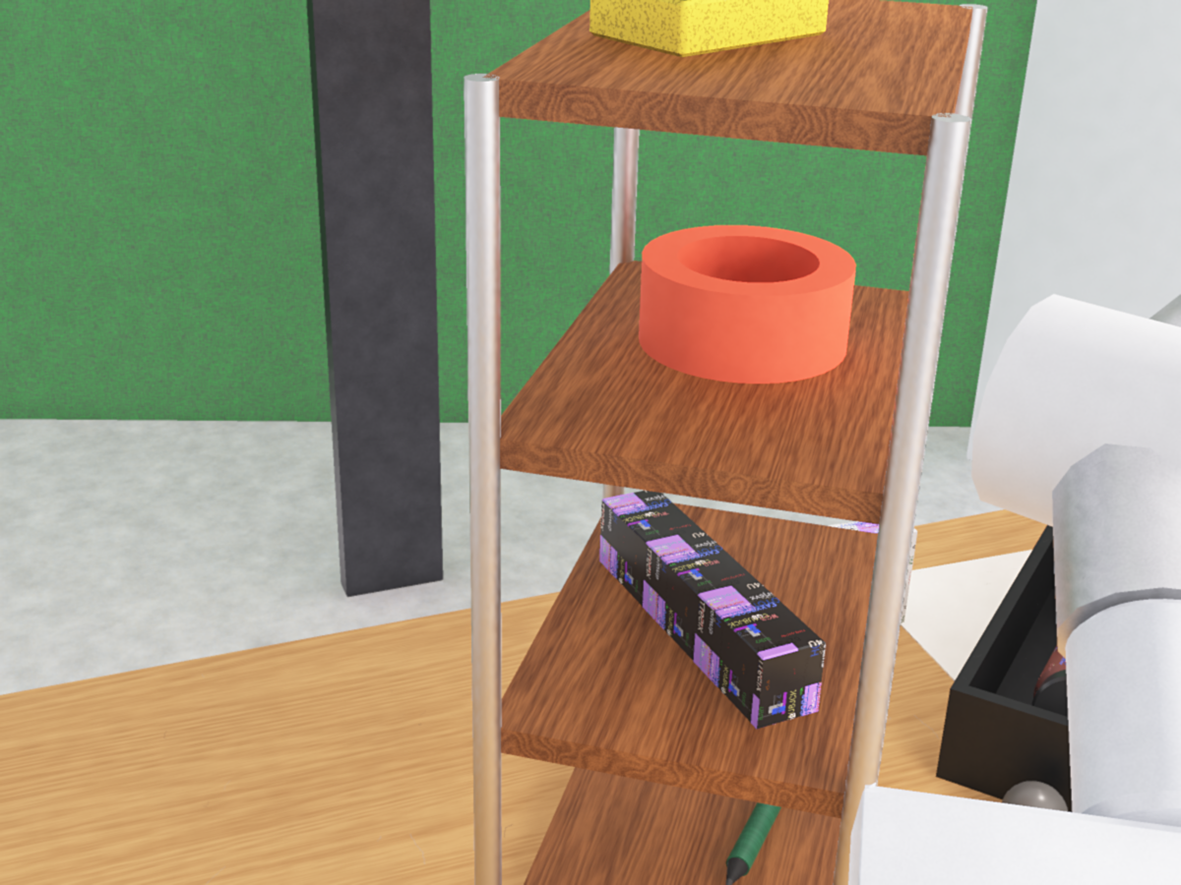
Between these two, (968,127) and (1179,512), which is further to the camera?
(968,127)

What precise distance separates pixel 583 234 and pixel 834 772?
2.714 metres

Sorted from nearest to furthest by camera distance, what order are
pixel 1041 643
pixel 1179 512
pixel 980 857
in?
pixel 980 857
pixel 1179 512
pixel 1041 643

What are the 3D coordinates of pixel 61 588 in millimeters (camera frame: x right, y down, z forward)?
(-1033, 285, 2854)

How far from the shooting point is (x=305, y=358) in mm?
3481

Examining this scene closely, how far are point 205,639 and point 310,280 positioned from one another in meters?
1.012

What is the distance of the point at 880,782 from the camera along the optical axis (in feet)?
3.328

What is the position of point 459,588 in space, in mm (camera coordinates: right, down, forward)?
(-260, 289, 2890)

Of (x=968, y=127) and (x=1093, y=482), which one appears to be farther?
(x=968, y=127)

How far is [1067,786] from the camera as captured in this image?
0.968 meters

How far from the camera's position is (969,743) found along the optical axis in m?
0.994

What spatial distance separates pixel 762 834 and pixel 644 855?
7.6cm

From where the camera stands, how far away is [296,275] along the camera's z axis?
338.9cm

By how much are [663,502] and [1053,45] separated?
241.8 centimetres

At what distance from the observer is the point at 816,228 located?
11.090ft

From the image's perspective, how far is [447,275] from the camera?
340.1cm

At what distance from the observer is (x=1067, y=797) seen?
0.972 metres

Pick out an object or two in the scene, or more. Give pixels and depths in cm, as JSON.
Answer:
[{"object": "box", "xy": [713, 608], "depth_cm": 78.6}]
